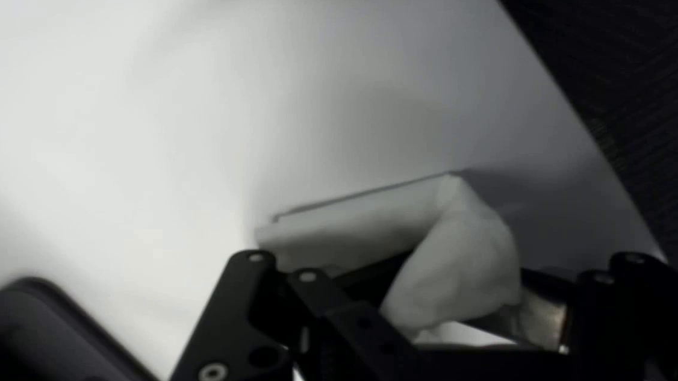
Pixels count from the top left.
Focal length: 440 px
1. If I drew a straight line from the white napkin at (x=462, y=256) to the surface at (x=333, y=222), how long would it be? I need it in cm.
Around 4.1 centimeters
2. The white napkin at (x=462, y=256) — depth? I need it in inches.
Around 5.0 inches
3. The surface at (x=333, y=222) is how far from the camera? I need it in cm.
Around 14.1 centimeters
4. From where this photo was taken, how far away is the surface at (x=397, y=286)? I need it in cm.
Around 12.7 centimeters
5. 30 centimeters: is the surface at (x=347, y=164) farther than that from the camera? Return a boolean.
False
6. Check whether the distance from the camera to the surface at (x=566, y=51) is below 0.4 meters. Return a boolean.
False
